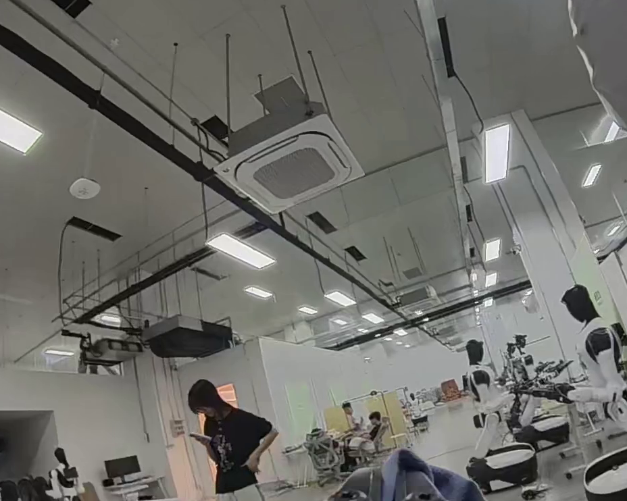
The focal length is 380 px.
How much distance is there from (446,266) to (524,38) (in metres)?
5.418

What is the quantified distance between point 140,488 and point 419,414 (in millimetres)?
5989

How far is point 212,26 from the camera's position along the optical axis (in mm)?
3966

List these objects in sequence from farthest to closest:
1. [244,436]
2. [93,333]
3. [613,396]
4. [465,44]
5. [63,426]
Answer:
[93,333]
[63,426]
[465,44]
[244,436]
[613,396]

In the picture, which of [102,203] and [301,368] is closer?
[102,203]

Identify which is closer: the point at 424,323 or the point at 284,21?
the point at 284,21

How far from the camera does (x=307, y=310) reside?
29.867 ft

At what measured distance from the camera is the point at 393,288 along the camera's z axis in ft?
29.287

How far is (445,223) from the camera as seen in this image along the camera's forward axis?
26.554ft

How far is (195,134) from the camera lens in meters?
5.428

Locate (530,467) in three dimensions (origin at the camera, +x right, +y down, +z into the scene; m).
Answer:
(2.043, 2.056, 2.848)

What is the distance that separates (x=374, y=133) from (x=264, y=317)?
495.8cm

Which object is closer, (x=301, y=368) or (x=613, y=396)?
(x=613, y=396)

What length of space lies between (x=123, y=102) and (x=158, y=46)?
90.5 centimetres

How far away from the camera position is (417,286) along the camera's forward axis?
28.658ft

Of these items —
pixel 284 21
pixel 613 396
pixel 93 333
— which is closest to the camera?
pixel 613 396

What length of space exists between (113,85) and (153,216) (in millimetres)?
3049

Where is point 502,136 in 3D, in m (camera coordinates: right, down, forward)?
(1.954, -1.292, 3.701)

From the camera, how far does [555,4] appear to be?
392.7cm

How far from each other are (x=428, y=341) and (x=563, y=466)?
17.059 feet

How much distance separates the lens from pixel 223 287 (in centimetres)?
910.3

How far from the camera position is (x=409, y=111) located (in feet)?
19.221

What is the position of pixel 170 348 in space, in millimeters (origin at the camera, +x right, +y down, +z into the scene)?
(-2937, 1867, 7331)
